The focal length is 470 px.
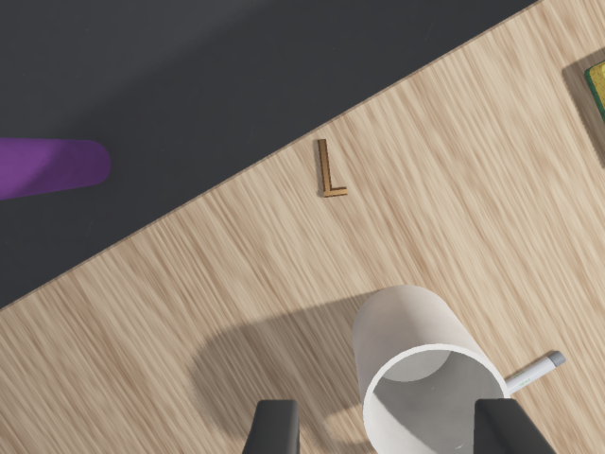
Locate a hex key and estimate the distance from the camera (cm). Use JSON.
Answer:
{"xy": [326, 172], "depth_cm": 33.4}

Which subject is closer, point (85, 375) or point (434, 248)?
point (434, 248)

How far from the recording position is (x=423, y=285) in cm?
34.9

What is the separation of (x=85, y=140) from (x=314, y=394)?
0.763 meters

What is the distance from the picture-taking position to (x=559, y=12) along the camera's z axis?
1.030ft

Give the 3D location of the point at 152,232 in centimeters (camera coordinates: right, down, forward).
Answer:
(-11.1, 0.4, 35.3)

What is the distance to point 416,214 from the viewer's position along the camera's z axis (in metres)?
0.341

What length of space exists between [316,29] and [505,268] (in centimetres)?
69.0

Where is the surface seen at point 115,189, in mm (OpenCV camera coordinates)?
(-379, -76, 962)

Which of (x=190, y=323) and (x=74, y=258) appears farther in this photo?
(x=74, y=258)

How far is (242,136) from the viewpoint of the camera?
932mm

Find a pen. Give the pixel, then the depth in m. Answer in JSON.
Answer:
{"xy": [535, 371], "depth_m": 0.347}

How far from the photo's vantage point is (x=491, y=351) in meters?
0.355

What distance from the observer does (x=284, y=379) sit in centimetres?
36.7

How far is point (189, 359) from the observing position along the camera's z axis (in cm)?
36.8

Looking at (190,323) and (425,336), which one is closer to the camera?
(425,336)

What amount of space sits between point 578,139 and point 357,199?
156 millimetres

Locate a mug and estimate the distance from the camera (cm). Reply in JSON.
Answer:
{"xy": [421, 382], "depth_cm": 35.2}

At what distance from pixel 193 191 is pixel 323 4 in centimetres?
43.6

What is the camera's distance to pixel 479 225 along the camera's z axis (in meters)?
0.340
